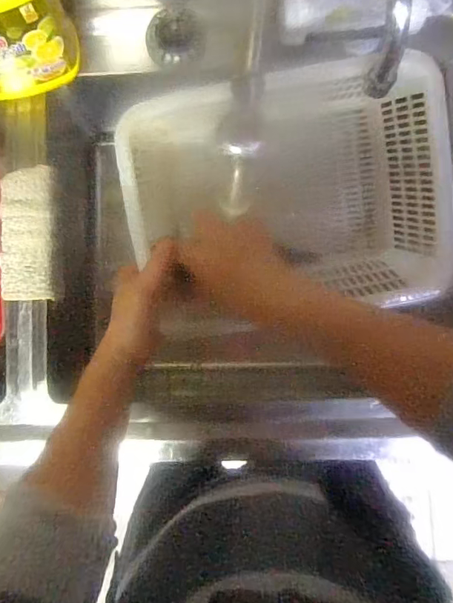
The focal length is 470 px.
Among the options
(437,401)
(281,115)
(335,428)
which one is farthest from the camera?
(335,428)

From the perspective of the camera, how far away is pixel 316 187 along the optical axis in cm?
49.7

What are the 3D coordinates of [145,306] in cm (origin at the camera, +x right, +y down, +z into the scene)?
(-7.5, 0.4, 43.3)

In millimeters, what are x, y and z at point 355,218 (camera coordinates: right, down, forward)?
(130, -86, 492)

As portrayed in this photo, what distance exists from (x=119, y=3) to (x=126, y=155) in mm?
261

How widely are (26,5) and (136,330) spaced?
31.1 centimetres

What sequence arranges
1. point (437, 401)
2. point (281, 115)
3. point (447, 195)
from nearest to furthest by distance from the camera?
point (437, 401), point (447, 195), point (281, 115)

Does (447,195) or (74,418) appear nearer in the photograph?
(74,418)

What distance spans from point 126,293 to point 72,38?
312 mm

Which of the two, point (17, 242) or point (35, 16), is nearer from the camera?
point (35, 16)

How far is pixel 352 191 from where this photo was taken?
19.25 inches

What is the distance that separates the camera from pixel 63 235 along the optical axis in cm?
54.4

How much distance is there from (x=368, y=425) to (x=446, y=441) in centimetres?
20.8

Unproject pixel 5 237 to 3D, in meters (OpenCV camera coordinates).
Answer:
(-0.252, -0.073, 0.514)

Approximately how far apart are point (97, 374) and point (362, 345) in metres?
0.22

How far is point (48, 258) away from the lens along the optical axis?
528mm

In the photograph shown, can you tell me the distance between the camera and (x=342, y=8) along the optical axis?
1.544ft

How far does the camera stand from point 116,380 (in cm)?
41.2

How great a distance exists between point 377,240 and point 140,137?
0.849 feet

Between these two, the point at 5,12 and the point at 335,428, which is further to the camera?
the point at 335,428

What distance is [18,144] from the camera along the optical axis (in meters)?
0.53

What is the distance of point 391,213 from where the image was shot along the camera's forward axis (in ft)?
1.57

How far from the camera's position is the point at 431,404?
33.8 cm
